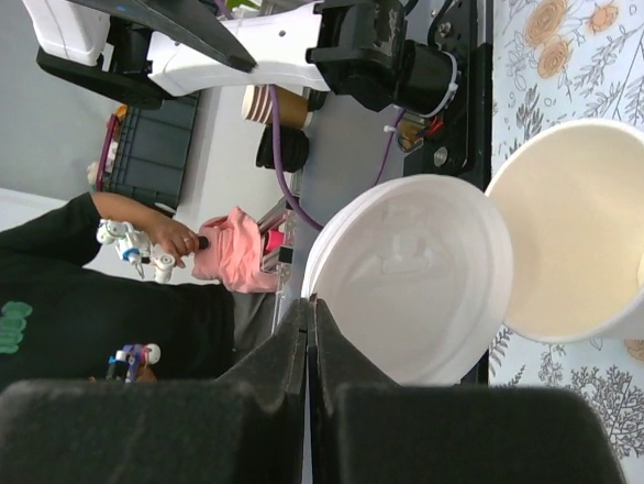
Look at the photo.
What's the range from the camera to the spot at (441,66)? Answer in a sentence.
In this image, the depth of the spot at (441,66) is roughly 41.6 cm.
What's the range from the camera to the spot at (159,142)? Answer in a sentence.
In this image, the depth of the spot at (159,142) is roughly 223.8 cm.
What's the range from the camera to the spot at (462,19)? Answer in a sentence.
In this image, the depth of the spot at (462,19) is roughly 44.7 cm.
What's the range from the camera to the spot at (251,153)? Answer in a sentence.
In this image, the depth of the spot at (251,153) is roughly 244.8 cm.
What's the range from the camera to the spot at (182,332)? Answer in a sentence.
In this image, the depth of the spot at (182,332) is roughly 103.0 cm.
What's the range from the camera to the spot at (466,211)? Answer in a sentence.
In this image, the depth of the spot at (466,211) is roughly 16.3 cm.
